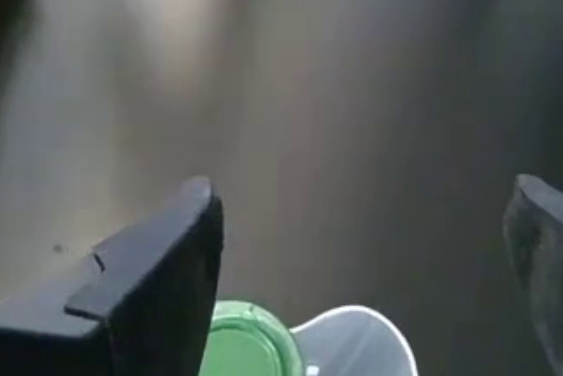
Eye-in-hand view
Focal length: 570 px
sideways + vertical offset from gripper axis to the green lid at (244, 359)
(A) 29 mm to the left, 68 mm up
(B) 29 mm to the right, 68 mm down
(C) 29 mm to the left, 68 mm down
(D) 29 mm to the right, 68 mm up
C
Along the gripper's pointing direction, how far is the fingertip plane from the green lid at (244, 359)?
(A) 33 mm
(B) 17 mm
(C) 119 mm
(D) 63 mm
A
